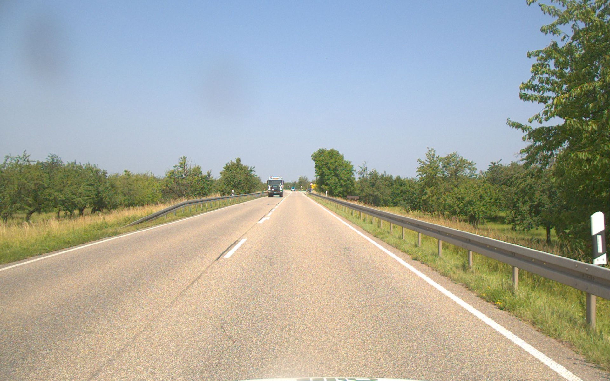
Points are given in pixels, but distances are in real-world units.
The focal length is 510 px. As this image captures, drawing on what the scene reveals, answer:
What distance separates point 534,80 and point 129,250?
10.2m

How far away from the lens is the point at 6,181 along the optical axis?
38596 mm

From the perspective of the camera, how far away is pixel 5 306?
6.62 meters

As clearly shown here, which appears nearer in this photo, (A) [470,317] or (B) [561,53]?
(A) [470,317]

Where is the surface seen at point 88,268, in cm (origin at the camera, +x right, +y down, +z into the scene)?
(-416, 145, 965)

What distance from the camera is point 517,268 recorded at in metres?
7.62

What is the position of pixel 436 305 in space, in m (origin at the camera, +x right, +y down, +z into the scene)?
(1.69, 1.50, 6.87)

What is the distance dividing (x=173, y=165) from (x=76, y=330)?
4869 centimetres

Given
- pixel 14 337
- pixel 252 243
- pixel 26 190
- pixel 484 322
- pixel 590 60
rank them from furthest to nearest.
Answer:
pixel 26 190
pixel 252 243
pixel 590 60
pixel 484 322
pixel 14 337

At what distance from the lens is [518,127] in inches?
523

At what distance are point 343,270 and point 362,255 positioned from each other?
2.25 metres

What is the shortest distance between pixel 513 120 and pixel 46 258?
1168cm

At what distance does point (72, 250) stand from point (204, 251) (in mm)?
3155

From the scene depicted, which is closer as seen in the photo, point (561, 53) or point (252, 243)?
point (561, 53)

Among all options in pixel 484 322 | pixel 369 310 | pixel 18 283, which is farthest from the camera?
pixel 18 283

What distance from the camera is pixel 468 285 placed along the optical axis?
330 inches

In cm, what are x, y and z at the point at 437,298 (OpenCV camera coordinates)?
(180, 151, 726)

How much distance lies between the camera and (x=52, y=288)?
764 cm

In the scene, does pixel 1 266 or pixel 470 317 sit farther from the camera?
pixel 1 266

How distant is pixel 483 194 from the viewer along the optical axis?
5851 centimetres

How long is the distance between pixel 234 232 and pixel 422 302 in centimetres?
1151

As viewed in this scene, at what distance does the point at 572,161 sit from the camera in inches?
374

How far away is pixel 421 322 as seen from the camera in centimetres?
600
